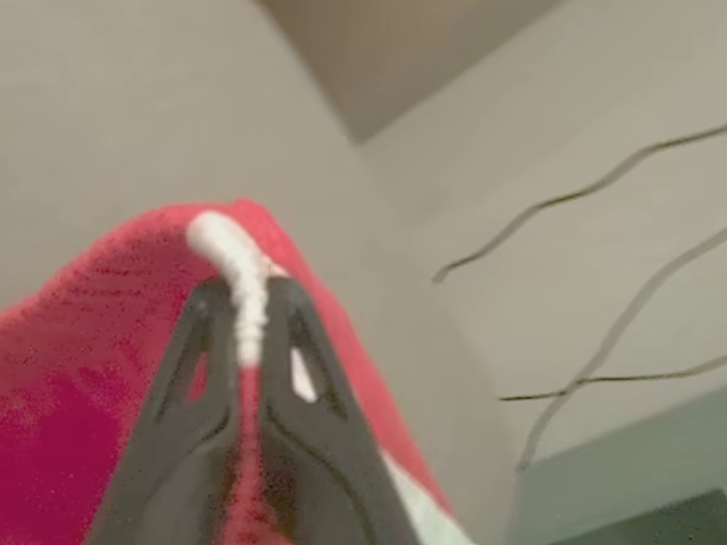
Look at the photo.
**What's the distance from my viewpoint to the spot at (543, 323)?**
107.4 cm

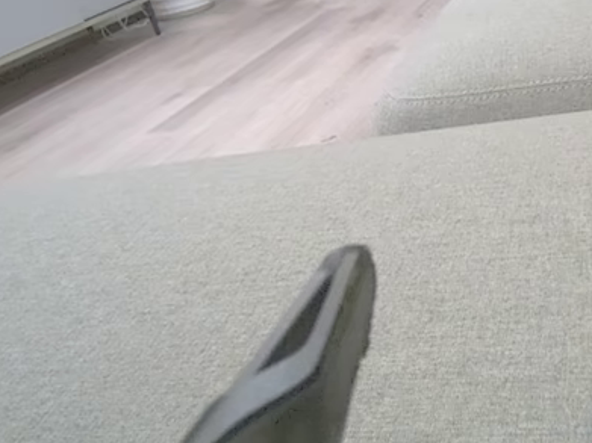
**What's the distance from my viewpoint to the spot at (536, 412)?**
23.4 cm

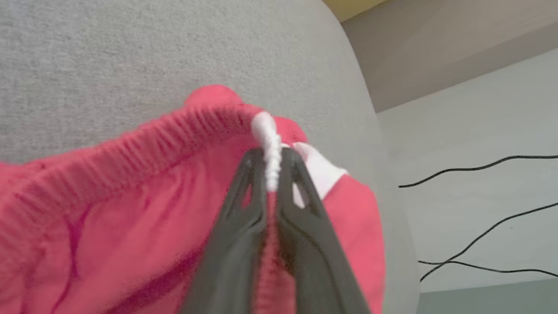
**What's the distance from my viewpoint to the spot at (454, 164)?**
98.6 cm

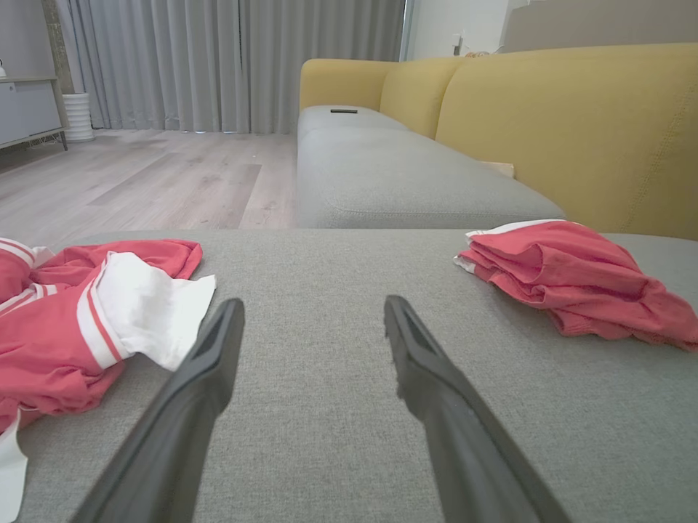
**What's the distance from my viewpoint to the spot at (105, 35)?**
312.1 cm

